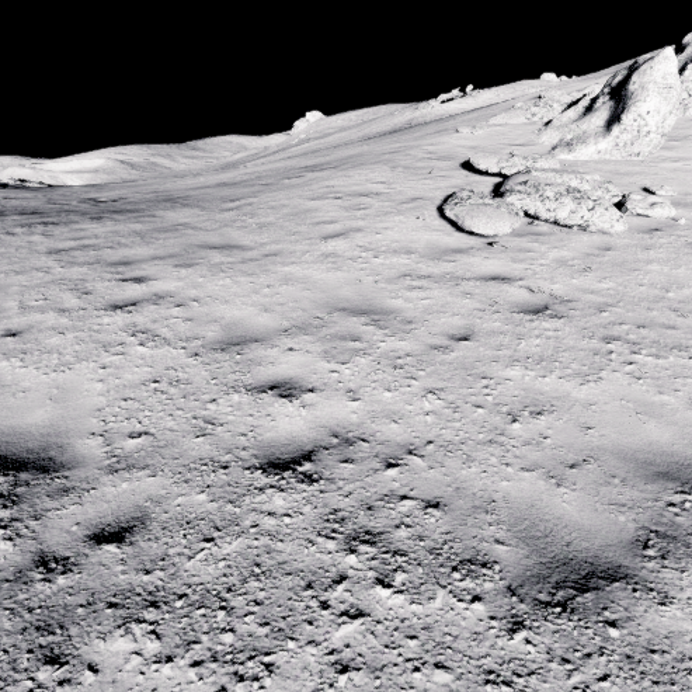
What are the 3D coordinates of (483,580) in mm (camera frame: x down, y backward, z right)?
(1468, -2850, 861)

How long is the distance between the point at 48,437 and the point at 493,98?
171 ft

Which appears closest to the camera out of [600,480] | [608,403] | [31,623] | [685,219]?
[31,623]

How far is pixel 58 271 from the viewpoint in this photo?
805cm

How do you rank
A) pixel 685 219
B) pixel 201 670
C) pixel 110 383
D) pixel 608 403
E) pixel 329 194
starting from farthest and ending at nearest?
pixel 329 194, pixel 685 219, pixel 110 383, pixel 608 403, pixel 201 670

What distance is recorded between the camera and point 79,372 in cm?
506

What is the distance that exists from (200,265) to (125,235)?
3.67 meters

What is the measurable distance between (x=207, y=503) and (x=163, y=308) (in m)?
3.78

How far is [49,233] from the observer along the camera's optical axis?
1095 cm

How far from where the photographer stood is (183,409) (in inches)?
176

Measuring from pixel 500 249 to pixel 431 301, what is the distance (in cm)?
239

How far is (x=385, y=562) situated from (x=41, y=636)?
2.06m

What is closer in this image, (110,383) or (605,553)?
(605,553)

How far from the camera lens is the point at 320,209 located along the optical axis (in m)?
10.5

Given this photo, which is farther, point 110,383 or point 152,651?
point 110,383

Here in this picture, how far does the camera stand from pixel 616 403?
4.42 meters

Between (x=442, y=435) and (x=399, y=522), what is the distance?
1.07 meters

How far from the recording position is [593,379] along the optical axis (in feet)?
15.6

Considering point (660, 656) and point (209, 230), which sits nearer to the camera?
point (660, 656)

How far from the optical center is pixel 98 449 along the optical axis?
3996mm

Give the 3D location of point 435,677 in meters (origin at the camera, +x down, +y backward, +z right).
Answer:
(1.73, -2.37, 0.47)

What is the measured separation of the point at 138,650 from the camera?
250 cm

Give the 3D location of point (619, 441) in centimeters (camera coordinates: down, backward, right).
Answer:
(83, -399, 239)
